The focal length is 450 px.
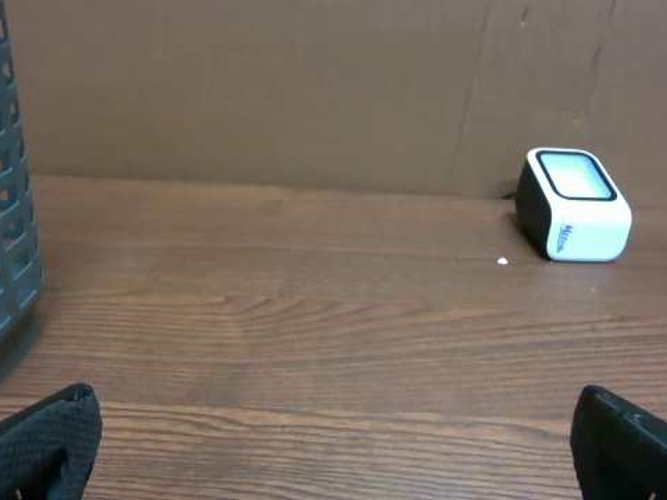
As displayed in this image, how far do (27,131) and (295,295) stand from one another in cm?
46.8

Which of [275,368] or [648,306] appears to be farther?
[648,306]

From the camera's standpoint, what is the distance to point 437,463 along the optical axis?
27.2 centimetres

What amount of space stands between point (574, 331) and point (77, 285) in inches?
17.40

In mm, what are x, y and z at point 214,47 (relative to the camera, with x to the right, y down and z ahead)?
(-144, -245, 545)

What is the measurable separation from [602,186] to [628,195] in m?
0.18

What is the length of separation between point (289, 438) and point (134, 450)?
0.305ft

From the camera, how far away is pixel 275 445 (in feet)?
0.91

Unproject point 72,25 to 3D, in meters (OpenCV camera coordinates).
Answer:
(-0.314, -0.270, 0.536)

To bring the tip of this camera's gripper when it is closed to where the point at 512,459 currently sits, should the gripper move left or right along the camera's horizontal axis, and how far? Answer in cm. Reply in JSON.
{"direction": "right", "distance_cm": 11.2}

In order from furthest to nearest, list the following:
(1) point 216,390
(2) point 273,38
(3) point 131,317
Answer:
(2) point 273,38, (3) point 131,317, (1) point 216,390

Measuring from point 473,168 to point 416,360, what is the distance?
0.35 metres

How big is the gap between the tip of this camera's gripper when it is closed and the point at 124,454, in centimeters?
22.6

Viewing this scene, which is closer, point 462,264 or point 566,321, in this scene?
point 566,321

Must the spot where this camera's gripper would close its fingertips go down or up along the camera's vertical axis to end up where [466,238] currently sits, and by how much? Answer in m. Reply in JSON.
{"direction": "up", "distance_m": 0.048}

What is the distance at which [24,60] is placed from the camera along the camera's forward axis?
0.56 metres

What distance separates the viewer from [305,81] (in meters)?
0.56

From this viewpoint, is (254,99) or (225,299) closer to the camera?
(225,299)

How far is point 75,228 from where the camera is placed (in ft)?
1.62

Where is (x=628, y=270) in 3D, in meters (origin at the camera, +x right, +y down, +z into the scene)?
(0.317, 0.022, 0.484)

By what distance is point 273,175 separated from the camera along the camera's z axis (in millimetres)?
623

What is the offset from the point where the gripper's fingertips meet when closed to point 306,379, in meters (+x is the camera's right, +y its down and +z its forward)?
(-0.018, 0.059, 0.229)

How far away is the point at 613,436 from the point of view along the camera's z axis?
0.244 feet

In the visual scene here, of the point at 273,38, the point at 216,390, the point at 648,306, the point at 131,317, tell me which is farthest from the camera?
the point at 273,38

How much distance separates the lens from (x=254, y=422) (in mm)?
290

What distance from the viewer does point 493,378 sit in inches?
13.19

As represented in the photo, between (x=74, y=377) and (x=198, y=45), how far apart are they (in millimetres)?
410
